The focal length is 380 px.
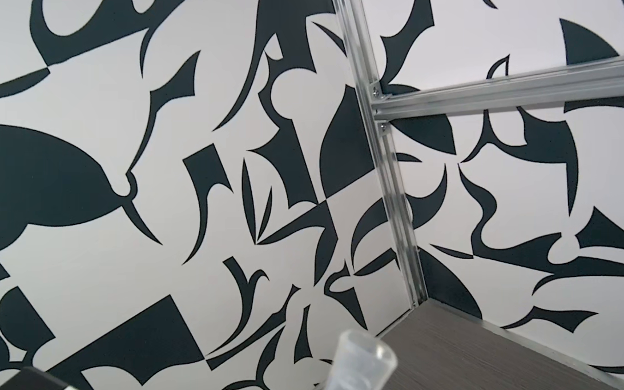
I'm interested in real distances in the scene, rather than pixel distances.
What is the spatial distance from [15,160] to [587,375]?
841 millimetres

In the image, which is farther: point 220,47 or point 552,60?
point 220,47

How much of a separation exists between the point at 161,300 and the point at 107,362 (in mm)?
116

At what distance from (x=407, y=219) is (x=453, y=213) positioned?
12.1 cm

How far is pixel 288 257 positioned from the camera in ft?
2.325

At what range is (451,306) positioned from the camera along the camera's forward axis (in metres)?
0.802

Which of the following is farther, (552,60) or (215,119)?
(215,119)

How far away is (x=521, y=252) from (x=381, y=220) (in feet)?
0.904

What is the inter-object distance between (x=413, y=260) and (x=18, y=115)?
733 millimetres

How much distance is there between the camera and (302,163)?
70.6cm

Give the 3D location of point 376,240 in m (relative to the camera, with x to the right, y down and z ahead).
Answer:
(0.135, 0.095, 0.822)

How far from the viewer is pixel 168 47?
1.870ft

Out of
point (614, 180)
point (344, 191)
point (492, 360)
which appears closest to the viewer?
point (614, 180)

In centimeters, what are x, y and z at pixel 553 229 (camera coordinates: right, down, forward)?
(35.2, 5.1, 57.3)

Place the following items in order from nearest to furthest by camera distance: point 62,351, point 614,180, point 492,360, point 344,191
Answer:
point 614,180
point 62,351
point 492,360
point 344,191

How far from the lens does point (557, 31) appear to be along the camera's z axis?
0.478 metres

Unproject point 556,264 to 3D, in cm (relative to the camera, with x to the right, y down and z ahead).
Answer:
(36.8, 10.1, 58.6)

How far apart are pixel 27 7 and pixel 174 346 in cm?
47.6

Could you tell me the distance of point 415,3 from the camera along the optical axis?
613 mm

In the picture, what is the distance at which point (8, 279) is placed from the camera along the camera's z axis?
481mm

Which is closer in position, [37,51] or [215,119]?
[37,51]

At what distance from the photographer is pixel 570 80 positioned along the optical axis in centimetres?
45.9

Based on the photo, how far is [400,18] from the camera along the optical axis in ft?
2.124
